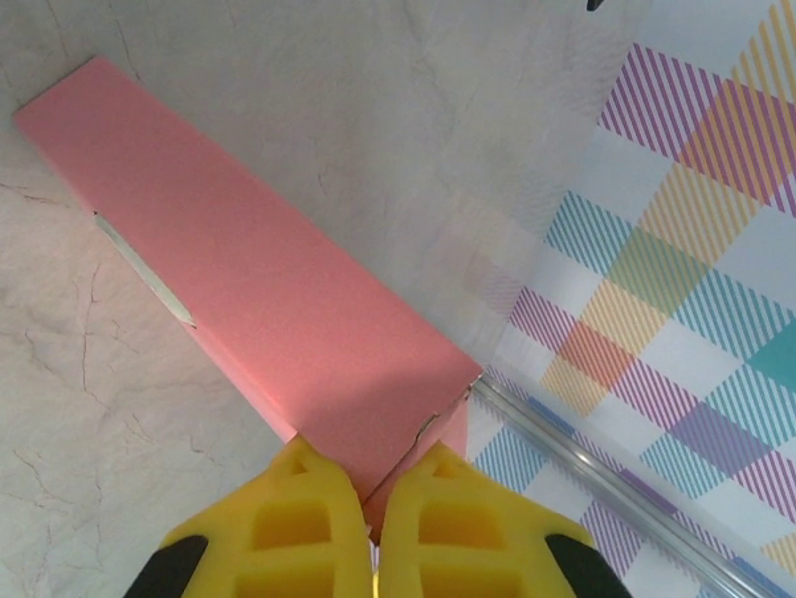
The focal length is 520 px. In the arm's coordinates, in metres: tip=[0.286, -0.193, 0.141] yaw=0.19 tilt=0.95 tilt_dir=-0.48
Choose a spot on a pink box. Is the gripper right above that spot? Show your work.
Pink box: pixel (245, 280)
Going straight down, the gripper lands at: (34, 159)
Offset right in the picture ≈ 0.008 m
Offset up in the picture ≈ 0.017 m (measured in the arm's xy plane; from this camera angle, the point appears below the landing spot)
Picture right, in the arm's axes = (cos(yaw), sin(yaw)) = (cos(0.19), sin(0.19)) = (0.982, 0.189)
Picture up, in the arm's axes = (-sin(yaw), cos(yaw)) = (-0.189, 0.982)
Move = offset right × picture right + offset up × picture up = 0.008 × (0.982, 0.189) + 0.017 × (-0.189, 0.982) = (0.005, 0.018) m
New position = tip + move = (0.286, -0.193) + (0.005, 0.018) = (0.291, -0.175) m
Length of the move = √(0.005² + 0.018²) = 0.019 m
Lined up (within 0.02 m)? 0.019 < 0.02, so yes
